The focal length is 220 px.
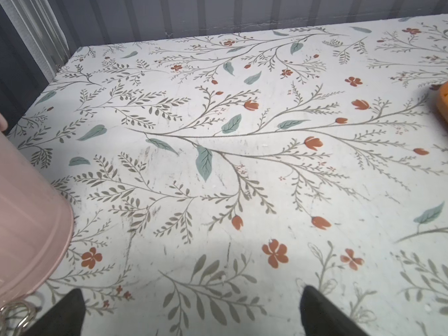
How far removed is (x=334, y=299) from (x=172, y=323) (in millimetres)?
94

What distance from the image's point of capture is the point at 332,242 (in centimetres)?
15.8

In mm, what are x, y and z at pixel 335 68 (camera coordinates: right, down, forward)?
(126, -108, 284)

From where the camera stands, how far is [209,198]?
0.177 metres

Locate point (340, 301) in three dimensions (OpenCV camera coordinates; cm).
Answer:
(6.5, 7.1, 13.7)

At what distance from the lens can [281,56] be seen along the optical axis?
0.306m

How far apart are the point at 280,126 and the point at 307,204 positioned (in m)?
0.081

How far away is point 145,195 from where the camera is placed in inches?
6.98

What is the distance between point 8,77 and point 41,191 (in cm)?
28.5

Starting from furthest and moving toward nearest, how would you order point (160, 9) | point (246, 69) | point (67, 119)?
point (160, 9)
point (246, 69)
point (67, 119)

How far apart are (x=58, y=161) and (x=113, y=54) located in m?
0.213

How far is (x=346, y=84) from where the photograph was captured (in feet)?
0.870

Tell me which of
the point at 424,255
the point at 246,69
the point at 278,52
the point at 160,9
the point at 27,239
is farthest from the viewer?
the point at 160,9

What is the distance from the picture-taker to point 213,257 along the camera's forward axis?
14.9 cm

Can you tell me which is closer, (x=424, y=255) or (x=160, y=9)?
(x=424, y=255)

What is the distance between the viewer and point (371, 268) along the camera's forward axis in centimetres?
14.9

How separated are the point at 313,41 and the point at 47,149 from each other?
1.173 feet

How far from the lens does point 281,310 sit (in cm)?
13.3

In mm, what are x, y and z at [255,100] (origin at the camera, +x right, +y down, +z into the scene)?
(32, -69, 252)

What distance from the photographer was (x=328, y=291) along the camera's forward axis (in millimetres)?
140

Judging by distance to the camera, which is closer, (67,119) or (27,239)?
(27,239)

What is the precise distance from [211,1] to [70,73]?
23.6 centimetres

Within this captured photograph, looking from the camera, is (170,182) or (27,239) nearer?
(27,239)
